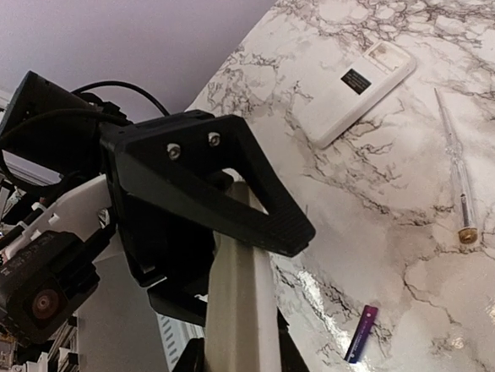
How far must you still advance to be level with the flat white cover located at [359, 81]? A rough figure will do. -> The flat white cover located at [359, 81]: 0.21 metres.
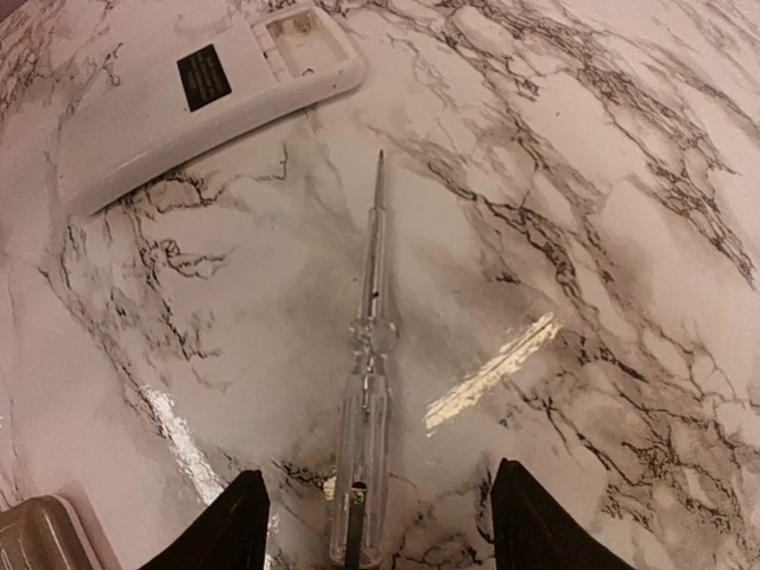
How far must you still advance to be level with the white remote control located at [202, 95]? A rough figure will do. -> The white remote control located at [202, 95]: 0.09 metres.
